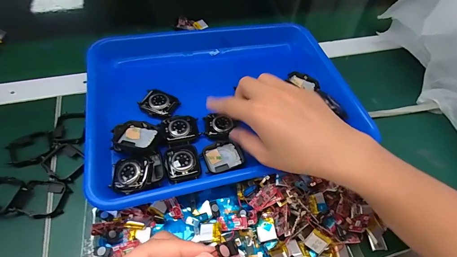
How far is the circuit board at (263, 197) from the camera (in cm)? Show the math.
Edge pixels: (274, 185), (253, 208)
True size ≈ 3.2 cm
Apparent size = √((274 - 253)² + (208 - 185)²) = 31 px
Focal length ≈ 270 px
Depth = focal length · true size / apparent size = 270 · 3.2 / 31 = 27.9 cm
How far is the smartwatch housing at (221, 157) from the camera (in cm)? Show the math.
Edge pixels: (205, 162), (242, 150)
True size ≈ 4.4 cm
Apparent size = √((242 - 205)² + (162 - 150)²) = 39 px
Depth = focal length · true size / apparent size = 270 · 4.4 / 39 = 30.5 cm
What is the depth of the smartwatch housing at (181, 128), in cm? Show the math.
Edge pixels: (160, 130), (198, 130)
True size ≈ 4.6 cm
Apparent size = 198 - 160 = 38 px
Depth = focal length · true size / apparent size = 270 · 4.6 / 38 = 32.7 cm
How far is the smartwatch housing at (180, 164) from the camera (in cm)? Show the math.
Edge pixels: (178, 146), (186, 181)
True size ≈ 3.9 cm
Apparent size = √((186 - 178)² + (181 - 146)²) = 36 px
Depth = focal length · true size / apparent size = 270 · 3.9 / 36 = 29.2 cm
